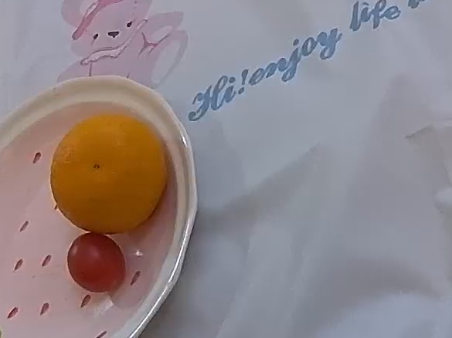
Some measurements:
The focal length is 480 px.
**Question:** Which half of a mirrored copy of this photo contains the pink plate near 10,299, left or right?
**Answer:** right

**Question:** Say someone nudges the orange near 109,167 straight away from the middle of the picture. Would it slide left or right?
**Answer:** left

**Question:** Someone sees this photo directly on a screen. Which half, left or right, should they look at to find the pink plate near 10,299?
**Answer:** left

